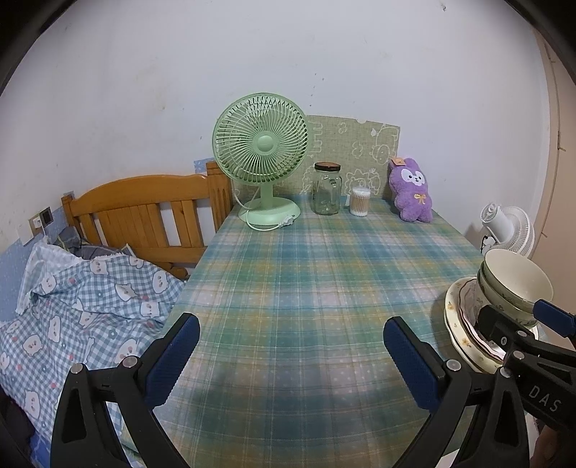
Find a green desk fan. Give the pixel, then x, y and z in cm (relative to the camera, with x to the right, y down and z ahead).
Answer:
(260,158), at (-6.1, -19.3, 43.0)

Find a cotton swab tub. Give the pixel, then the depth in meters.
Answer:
(360,201), 0.587 meters

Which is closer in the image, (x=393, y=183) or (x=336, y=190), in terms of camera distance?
(x=336, y=190)

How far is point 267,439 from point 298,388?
70 mm

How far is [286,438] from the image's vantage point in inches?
6.30

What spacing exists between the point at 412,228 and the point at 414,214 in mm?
57

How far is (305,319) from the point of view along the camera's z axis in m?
0.300

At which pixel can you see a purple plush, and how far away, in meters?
[412, 194], 0.571 meters

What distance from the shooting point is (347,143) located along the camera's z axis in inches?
24.62

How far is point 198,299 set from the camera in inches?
12.90

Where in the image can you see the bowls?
[514,284]

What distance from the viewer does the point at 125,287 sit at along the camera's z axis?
62.1cm

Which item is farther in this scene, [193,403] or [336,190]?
[336,190]

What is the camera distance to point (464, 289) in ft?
0.852

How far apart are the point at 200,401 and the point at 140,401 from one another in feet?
0.648

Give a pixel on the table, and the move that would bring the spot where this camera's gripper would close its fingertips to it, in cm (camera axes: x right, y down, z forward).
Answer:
(306, 288), offset (2.7, 2.5, 22.6)

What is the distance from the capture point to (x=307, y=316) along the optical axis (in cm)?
30.4

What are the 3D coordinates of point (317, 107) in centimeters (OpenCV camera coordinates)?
(8.3, -43.7, 56.7)

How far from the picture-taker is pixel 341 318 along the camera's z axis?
300 mm

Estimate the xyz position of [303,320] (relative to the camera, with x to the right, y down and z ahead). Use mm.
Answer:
(19, 97, 298)

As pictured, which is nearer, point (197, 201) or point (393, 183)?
point (393, 183)

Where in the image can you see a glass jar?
(327,189)

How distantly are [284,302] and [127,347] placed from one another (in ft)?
1.387
